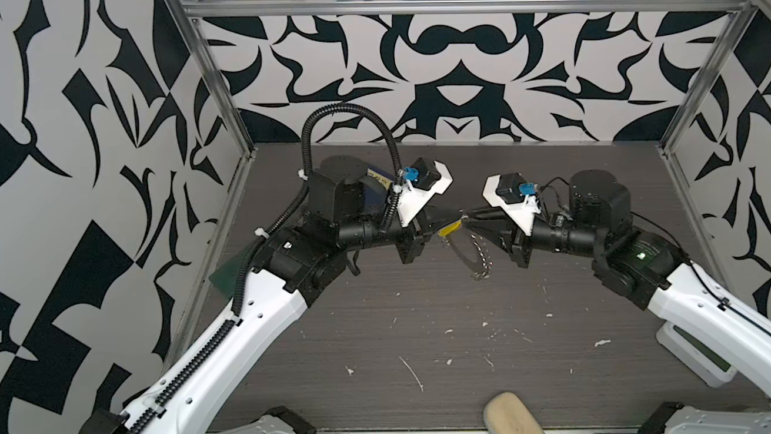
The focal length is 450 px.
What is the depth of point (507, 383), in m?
0.84
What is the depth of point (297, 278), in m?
0.48
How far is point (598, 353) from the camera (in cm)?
87.9
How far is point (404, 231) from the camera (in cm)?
59.4
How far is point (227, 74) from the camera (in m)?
1.10
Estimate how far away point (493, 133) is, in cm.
125.8
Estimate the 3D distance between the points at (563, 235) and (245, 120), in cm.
95.8
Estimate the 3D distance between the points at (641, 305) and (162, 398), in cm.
51.0
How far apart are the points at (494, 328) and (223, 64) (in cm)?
87.7
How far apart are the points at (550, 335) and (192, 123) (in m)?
0.92
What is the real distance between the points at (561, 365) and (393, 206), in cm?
53.4
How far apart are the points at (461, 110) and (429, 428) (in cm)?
74.9
